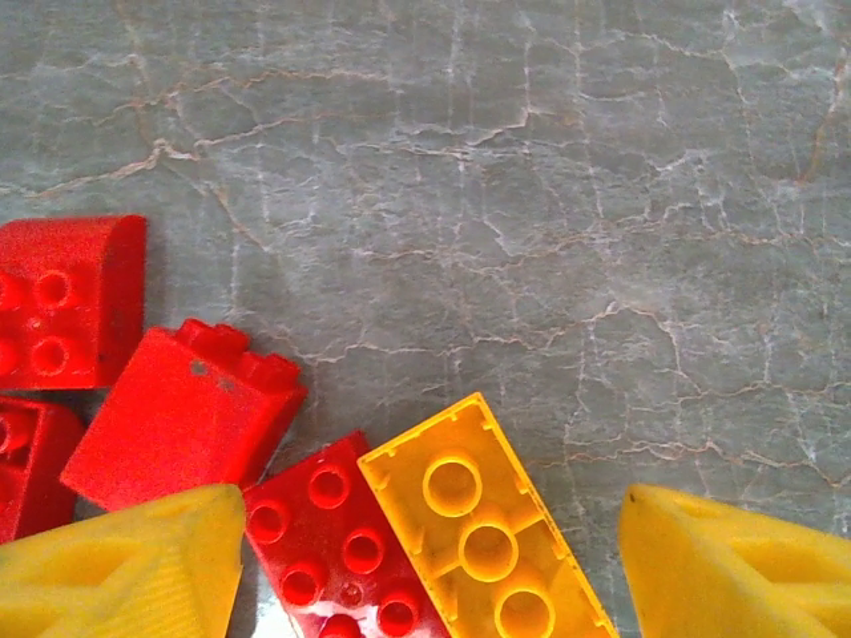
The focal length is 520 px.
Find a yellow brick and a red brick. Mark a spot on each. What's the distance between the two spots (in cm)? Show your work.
Yellow brick: at (486, 532), depth ≈ 11.7 cm
Red brick: at (333, 552), depth ≈ 11.7 cm
Offset in the image plane ≈ 3.5 cm
Depth offset = 11.7 - 11.7 = 0.0 cm
Straight-line distance = √(offset in the image plane² + depth offset²) = √(3.5² + 0.0²) = 3.5 cm
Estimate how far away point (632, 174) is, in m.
0.144
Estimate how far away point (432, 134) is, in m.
0.147
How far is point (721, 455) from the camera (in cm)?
13.6
